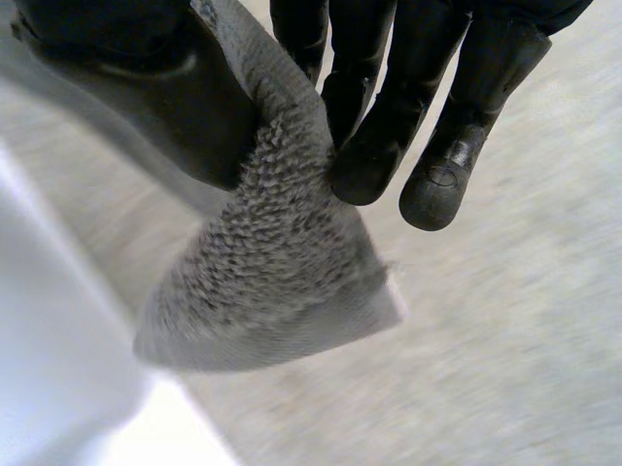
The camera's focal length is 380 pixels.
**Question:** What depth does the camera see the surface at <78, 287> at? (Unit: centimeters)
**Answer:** About 58.2 centimeters.

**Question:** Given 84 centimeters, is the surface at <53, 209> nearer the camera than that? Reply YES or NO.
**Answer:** YES

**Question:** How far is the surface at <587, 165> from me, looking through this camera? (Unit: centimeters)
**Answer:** Depth: 55.4 centimeters.

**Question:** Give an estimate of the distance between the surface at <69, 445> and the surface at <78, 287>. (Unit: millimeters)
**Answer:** It comes to 247 millimeters.

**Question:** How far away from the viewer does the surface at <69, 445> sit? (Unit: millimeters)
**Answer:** Roughly 403 millimeters from the viewpoint.

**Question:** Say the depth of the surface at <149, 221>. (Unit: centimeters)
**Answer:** It's 64.3 centimeters away.

